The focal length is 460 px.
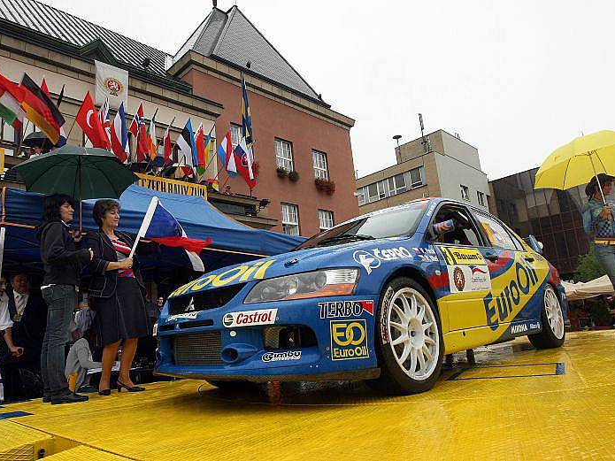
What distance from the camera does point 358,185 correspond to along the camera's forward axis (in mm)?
46566

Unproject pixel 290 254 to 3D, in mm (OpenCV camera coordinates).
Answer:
(-119, 170, 3245)

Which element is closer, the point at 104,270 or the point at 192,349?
the point at 192,349

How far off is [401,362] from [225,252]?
4422 millimetres

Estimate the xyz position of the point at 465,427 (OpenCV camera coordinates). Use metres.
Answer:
(0.62, 0.78, 1.78)

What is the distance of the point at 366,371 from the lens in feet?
8.50

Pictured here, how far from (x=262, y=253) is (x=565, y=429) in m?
5.75

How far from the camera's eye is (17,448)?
1.99m

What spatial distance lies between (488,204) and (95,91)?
41314 millimetres

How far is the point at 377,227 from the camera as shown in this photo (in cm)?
377

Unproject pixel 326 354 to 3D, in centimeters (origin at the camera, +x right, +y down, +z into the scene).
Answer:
(11, 69, 254)

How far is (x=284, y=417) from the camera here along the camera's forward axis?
7.81 ft

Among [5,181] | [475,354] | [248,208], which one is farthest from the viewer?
[248,208]

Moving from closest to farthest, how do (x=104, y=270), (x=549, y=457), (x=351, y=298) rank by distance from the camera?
1. (x=549, y=457)
2. (x=351, y=298)
3. (x=104, y=270)

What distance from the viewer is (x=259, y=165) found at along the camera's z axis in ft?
63.5

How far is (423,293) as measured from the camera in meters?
3.13

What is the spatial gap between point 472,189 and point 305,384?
1717 inches

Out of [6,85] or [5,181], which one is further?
[5,181]

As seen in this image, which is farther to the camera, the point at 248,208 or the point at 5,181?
the point at 248,208

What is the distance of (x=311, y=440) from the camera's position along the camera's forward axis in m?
1.83

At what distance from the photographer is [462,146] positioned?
44040 mm

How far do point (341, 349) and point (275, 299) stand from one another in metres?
0.48

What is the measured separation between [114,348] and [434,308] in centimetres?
277
